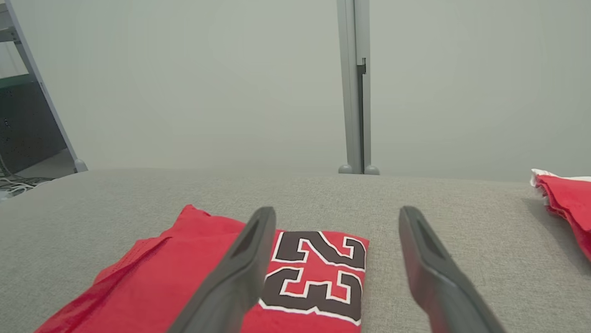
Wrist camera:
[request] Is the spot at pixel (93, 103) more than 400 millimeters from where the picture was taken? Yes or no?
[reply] Yes
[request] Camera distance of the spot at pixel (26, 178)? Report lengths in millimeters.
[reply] 1679 millimeters
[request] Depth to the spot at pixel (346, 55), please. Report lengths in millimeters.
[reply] 709 millimeters
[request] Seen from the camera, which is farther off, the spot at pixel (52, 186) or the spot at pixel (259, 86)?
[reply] The spot at pixel (259, 86)
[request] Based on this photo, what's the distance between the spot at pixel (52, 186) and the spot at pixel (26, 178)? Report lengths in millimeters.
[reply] 1435 millimeters
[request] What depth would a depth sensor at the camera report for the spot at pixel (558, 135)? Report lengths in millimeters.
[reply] 593 millimeters
